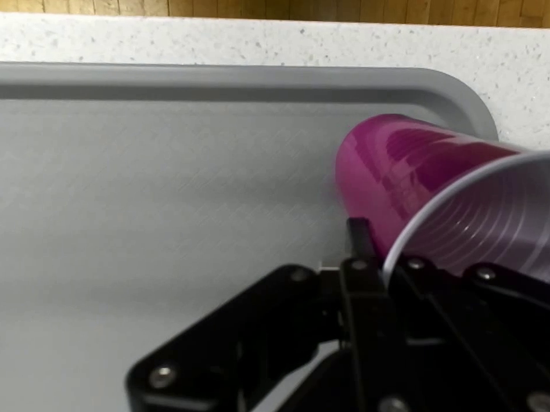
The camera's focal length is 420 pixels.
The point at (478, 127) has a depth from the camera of 24.5 cm.
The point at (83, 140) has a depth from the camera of 25.6 cm.
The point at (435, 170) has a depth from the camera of 13.9 cm.
